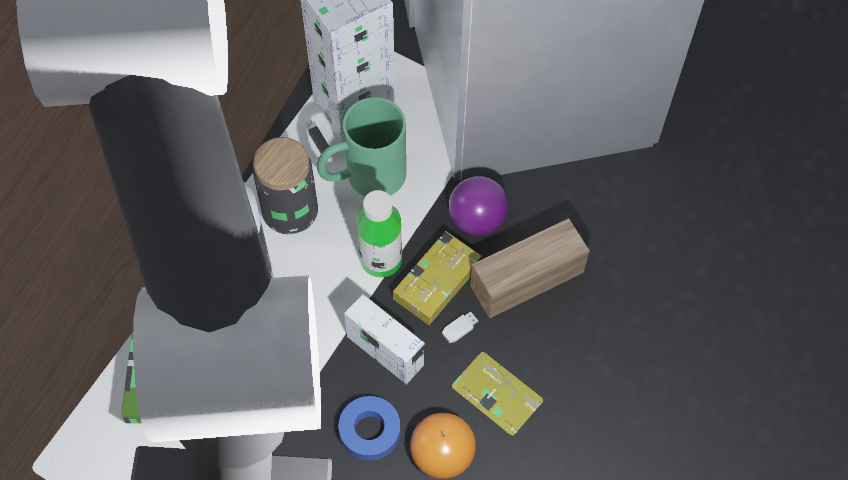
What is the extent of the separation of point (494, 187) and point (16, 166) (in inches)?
48.32

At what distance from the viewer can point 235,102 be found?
2.416m

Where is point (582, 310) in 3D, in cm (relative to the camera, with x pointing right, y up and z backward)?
(17.6, -7.8, -144.0)

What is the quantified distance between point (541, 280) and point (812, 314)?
306 mm

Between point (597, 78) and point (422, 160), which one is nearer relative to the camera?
point (597, 78)

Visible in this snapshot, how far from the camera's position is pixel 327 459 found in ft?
2.937

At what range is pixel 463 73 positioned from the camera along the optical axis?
4.307 feet

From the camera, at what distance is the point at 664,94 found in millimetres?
1430

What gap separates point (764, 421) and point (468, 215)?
38.6cm

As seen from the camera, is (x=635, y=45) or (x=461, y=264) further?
(x=461, y=264)

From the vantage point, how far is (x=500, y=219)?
4.731 feet

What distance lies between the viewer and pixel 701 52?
5.227 ft

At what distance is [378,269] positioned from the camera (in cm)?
143.5

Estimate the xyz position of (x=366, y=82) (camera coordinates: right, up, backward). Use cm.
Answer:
(-6.4, 17.6, -145.2)

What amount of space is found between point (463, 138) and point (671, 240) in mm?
269

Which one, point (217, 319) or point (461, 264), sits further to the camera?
point (461, 264)

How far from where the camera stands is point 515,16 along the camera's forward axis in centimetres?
123.7
